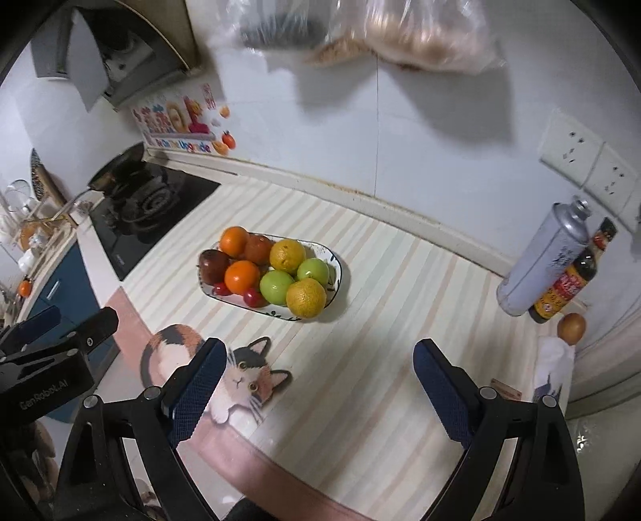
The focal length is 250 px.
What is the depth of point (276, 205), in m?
0.58
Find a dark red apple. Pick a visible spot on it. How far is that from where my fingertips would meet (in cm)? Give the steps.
Where the fingertips would meet: at (321, 341), depth ≈ 12.9 cm
Dark red apple: at (212, 261), depth ≈ 40.8 cm
Forward = object depth - fingertip depth = 40.8 - 12.9 = 27.9 cm
Right of the fingertips ≈ -18.8 cm
Down from the fingertips ≈ -5.6 cm
Straight-line distance = √(forward² + right² + down²) = √(27.9² + (-18.8)² + (-5.6)²) = 34.1 cm
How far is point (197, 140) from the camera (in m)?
0.69
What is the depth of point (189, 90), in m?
0.51
